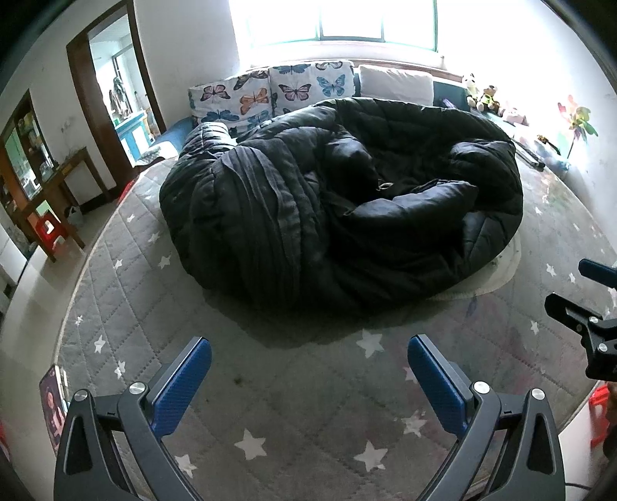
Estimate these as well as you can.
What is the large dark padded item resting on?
A grey quilted cover with white stars

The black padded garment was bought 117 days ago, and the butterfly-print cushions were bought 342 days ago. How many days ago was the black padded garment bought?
The black padded garment was bought 117 days ago.

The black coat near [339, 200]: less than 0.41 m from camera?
Yes

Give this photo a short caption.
Robot grippers facing a crumpled black puffer jacket

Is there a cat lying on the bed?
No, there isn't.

